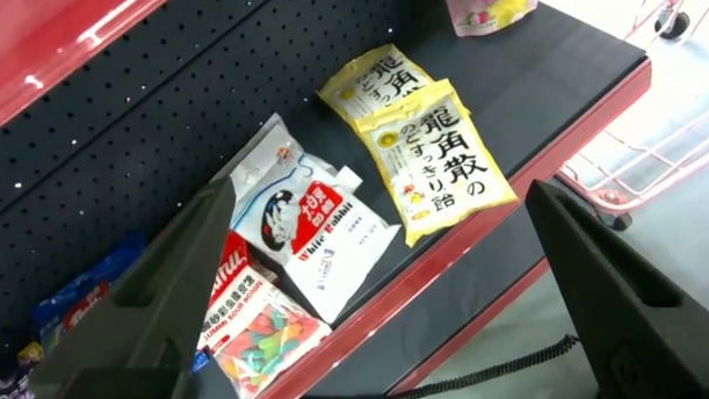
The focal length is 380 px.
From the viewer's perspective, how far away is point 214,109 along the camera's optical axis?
1.630 ft

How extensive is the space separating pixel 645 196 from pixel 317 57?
0.680m

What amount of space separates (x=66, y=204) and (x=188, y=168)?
14.4 cm

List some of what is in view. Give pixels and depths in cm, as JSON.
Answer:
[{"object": "shelf", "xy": [587, 98], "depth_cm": 47.3}]

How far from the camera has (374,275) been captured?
17.34 inches

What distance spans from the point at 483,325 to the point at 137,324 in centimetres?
82.4

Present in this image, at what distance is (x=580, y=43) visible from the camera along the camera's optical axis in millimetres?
508

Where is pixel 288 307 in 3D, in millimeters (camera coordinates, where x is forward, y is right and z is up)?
(435, -76, -124)

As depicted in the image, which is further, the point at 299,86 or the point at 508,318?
the point at 508,318

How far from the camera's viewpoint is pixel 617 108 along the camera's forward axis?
49.0 centimetres

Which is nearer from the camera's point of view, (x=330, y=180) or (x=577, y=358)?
(x=330, y=180)

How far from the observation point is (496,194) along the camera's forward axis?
16.84 inches

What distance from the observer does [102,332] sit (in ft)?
0.238

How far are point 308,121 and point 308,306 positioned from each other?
26.9cm

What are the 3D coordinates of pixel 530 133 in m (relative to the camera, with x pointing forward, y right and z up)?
(0.472, 0.214, 0.079)

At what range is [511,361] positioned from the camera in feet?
2.607

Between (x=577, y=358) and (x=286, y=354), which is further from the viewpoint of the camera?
(x=577, y=358)

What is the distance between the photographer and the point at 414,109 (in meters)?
0.506
